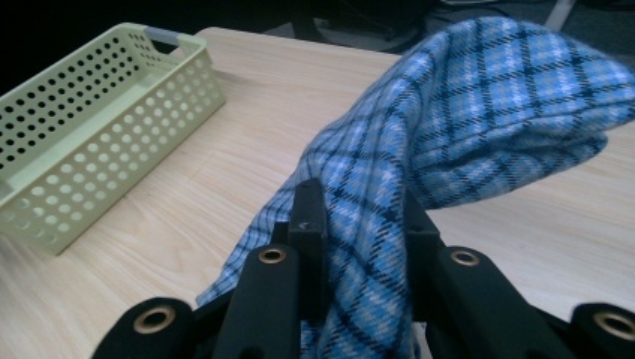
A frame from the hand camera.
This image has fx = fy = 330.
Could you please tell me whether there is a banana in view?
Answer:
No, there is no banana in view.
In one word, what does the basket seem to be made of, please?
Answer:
Plastic
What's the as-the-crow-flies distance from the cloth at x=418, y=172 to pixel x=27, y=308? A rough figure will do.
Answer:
~387 mm
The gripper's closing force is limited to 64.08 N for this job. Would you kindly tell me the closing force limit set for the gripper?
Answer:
The gripper's closing force limit is 64.08 N.
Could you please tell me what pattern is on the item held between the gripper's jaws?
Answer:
It has a checked, plaid-like pattern in blue, white and dark tones.
